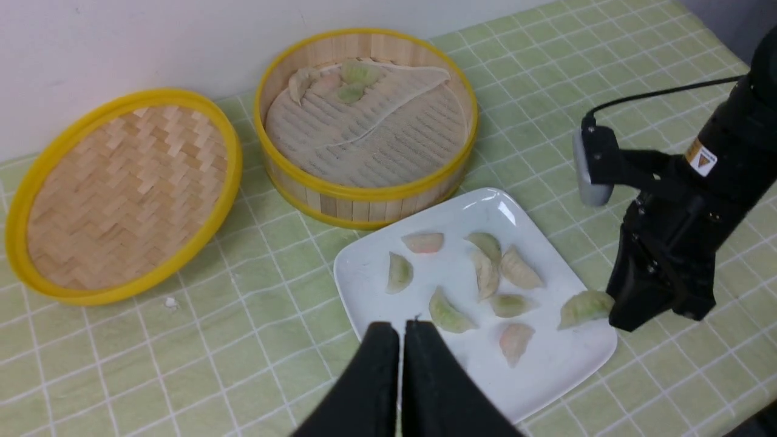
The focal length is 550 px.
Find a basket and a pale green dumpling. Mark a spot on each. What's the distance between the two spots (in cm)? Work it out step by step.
Basket: pixel (352, 207), depth ≈ 58.6 cm
Pale green dumpling: pixel (449, 319), depth ≈ 55.4 cm
Gap across the image ≈ 15.3 cm
Depth gap = 58.6 - 55.4 = 3.2 cm
Straight-line distance = √(gap across the image² + depth gap²) = √(15.3² + 3.2²) = 15.6 cm
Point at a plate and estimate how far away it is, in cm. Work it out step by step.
Pixel: (565, 355)
Edges: (407, 218), (538, 410)
Apparent size = √((538 - 407)² + (410 - 218)²) = 232 px
Actual size ≈ 23.8 cm
Depth = focal length × actual size / apparent size = 550 × 23.8 / 232 = 56.4 cm
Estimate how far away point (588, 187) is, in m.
0.389
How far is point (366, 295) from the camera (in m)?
0.571
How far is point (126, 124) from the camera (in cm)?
64.2
